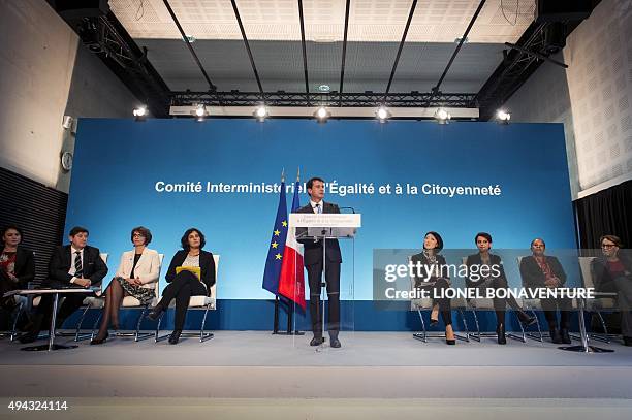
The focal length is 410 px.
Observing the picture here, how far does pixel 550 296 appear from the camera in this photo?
14.8 feet

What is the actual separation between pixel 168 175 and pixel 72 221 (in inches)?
59.2

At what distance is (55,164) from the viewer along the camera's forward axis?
21.0ft

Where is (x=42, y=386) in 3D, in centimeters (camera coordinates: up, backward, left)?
(-117, -270, 181)

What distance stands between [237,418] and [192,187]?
14.1ft

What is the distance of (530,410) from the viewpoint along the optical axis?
8.17ft

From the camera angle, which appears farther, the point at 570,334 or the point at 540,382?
the point at 570,334

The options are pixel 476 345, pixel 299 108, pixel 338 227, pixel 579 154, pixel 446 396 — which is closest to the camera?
pixel 446 396

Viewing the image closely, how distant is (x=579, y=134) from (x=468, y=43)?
2.44m

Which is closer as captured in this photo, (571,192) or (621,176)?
(621,176)

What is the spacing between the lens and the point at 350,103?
9.08m

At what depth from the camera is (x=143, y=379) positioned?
9.04 ft

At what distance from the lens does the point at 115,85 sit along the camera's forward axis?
8070 mm

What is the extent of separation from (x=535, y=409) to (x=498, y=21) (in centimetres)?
616

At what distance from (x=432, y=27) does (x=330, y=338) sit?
18.2ft

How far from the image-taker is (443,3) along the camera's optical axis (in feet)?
20.5

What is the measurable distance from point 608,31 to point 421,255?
174 inches

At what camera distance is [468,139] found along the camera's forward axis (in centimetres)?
635

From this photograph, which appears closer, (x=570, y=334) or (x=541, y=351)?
(x=541, y=351)

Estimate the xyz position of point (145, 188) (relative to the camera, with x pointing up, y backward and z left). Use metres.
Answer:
(0.33, -6.16, 2.58)

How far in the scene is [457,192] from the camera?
6152 millimetres

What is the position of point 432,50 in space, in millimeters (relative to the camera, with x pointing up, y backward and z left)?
(2930, -7480, -2127)

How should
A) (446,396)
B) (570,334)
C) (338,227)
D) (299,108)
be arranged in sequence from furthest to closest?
(299,108), (570,334), (338,227), (446,396)
